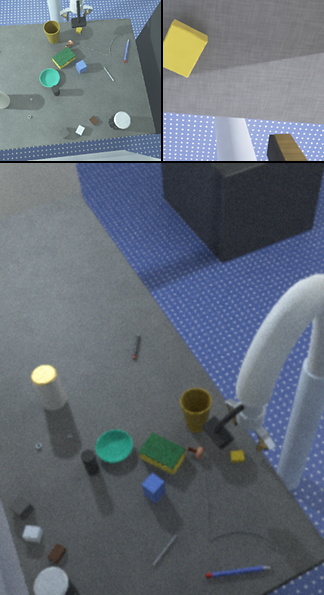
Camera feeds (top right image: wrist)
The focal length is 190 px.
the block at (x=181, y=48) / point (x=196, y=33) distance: 0.5 inches.
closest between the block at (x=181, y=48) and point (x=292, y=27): The block at (x=181, y=48).
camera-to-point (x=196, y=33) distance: 4.6 inches.
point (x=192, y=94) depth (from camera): 6.0 inches.
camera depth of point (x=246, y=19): 5.1 inches.
